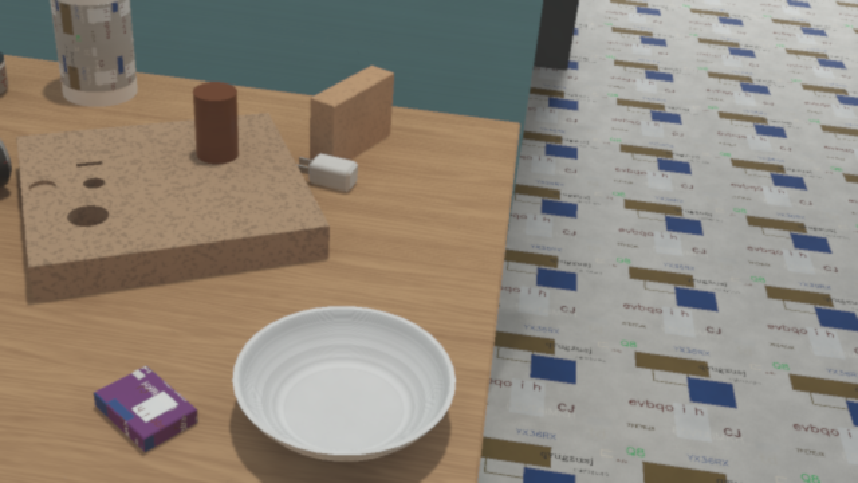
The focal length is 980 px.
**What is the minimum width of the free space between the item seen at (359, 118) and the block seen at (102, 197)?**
25 millimeters

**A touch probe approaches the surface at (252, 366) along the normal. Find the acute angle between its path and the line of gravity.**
56°

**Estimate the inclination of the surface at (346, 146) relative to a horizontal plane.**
90°

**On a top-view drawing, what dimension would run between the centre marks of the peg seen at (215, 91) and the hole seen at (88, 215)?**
128 millimeters

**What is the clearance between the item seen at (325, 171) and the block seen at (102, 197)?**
4 millimeters

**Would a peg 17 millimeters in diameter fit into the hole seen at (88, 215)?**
yes

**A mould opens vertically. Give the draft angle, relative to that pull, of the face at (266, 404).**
50°

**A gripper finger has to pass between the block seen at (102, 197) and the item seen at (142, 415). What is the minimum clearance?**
99 millimeters

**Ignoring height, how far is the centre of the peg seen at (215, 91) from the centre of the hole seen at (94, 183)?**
102 millimeters

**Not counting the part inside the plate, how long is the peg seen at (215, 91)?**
56 millimeters

